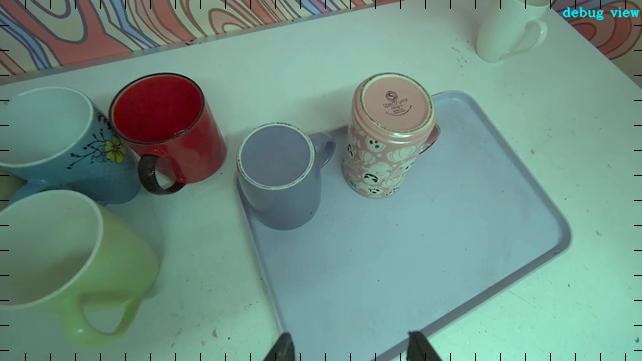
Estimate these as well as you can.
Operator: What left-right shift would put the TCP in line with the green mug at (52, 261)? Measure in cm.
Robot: 26.0 centimeters to the left.
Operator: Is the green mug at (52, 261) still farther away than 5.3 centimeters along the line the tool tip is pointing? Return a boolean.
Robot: True
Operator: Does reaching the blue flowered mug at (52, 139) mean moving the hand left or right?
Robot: Left.
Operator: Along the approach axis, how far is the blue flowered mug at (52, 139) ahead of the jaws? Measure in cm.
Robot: 19.9 centimeters.
